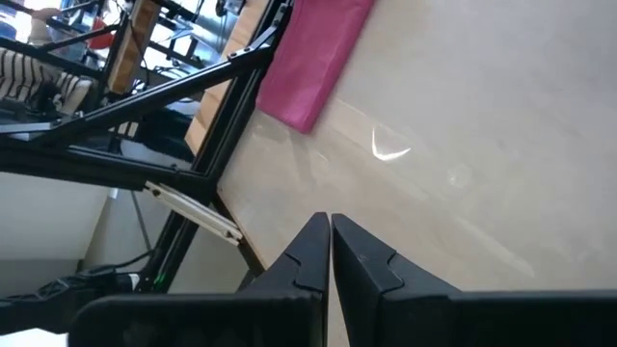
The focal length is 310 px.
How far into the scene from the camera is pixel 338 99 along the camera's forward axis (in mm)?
350

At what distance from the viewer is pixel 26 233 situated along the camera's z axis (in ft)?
10.969

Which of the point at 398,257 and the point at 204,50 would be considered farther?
the point at 204,50

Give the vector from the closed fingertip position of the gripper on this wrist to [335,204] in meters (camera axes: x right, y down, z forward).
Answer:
(0.018, 0.014, 0.217)

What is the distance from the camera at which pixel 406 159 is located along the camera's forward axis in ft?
0.914

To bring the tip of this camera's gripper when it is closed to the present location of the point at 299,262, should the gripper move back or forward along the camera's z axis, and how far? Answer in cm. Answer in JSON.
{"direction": "back", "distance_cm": 4.0}

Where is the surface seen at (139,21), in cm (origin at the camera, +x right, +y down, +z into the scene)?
(-63.3, -57.2, 117.3)

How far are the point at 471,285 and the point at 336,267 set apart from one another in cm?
17.6

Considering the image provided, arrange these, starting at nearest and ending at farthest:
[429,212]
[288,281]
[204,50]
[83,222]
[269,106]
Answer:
1. [288,281]
2. [429,212]
3. [269,106]
4. [204,50]
5. [83,222]

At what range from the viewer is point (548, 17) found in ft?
0.733

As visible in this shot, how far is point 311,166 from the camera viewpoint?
360mm

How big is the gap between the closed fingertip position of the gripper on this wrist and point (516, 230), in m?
0.167

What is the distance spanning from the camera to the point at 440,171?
0.837 ft

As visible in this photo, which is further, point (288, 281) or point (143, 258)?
point (143, 258)

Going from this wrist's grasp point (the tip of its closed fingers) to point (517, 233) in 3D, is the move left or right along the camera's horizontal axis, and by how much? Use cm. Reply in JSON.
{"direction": "right", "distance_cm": 13.1}

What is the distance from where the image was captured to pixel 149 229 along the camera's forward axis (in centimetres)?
284.4

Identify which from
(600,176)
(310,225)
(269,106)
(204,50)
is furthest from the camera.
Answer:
(204,50)

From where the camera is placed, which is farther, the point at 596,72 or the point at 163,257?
the point at 163,257

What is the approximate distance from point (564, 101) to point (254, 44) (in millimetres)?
357

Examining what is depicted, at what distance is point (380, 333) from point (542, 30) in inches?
10.32

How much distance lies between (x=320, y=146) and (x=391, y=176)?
100mm

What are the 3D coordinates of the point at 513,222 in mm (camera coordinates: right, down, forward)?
(141, 33, 213)

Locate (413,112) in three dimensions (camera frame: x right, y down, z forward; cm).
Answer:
(9.6, -5.5, 28.3)

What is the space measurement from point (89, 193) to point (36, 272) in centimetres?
111.8

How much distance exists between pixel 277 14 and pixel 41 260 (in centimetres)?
448.2

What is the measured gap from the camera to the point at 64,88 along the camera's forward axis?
137.3 centimetres

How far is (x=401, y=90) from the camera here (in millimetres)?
296
